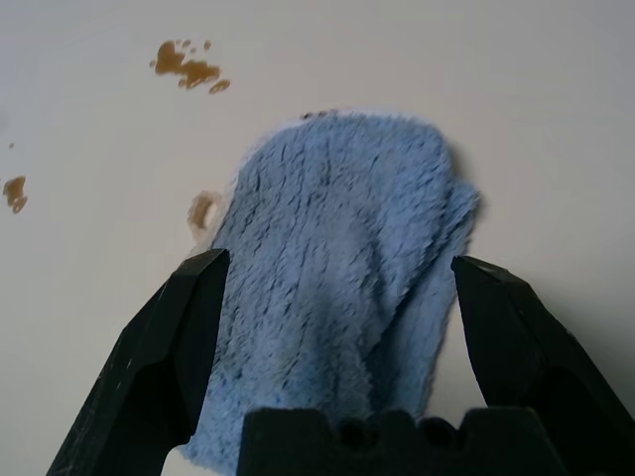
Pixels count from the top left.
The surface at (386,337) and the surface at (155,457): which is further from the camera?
surface at (386,337)

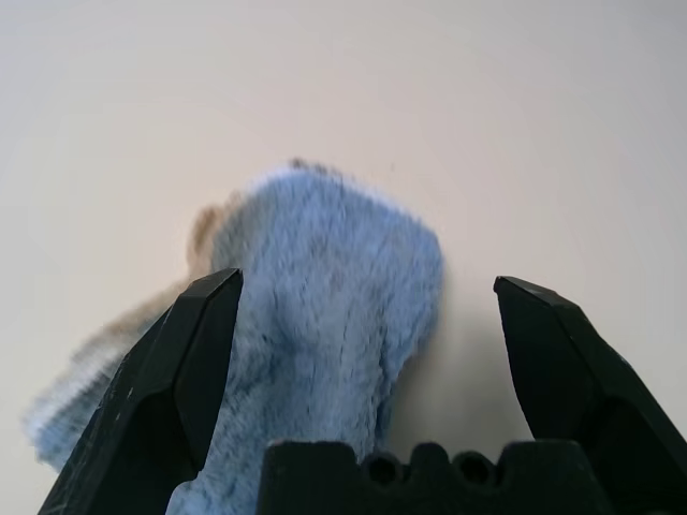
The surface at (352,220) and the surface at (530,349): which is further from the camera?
surface at (352,220)

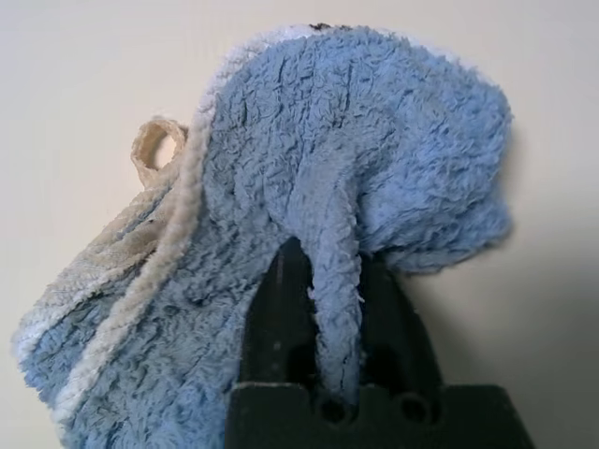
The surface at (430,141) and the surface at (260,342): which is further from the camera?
surface at (430,141)

